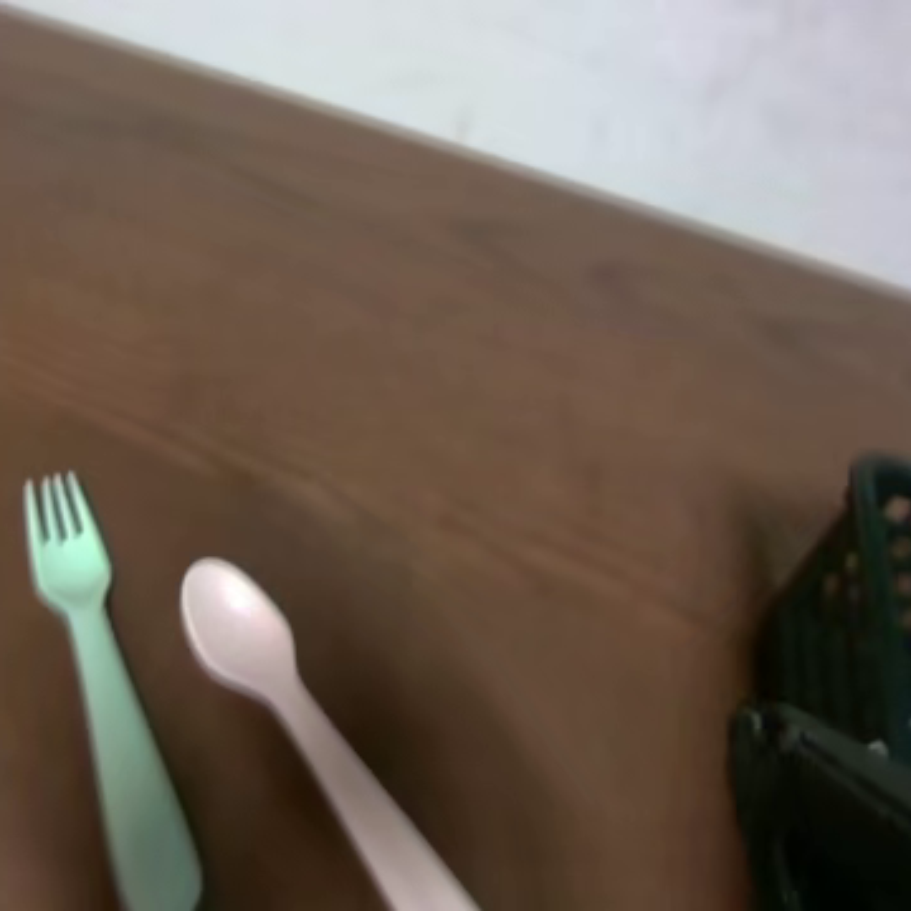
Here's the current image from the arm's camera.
Ignoring the half of the frame that the white spoon @ x=239, y=631 is missing from, which half remains to look at, left or right?
A. left
B. right
Answer: A.
Would the white spoon @ x=239, y=631 be cut away before the middle if you cropped the photo bit by bit from its right side?
A. no
B. yes
Answer: A.
